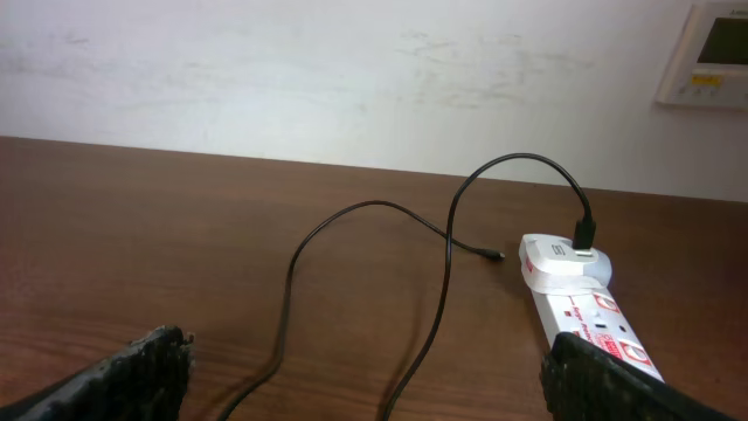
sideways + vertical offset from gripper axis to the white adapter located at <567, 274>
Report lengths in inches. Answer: 6.7 right, then 4.6 down
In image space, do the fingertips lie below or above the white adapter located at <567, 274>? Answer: below
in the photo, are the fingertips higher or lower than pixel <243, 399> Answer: higher
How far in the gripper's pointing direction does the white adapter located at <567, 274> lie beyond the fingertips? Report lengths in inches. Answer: 8.1
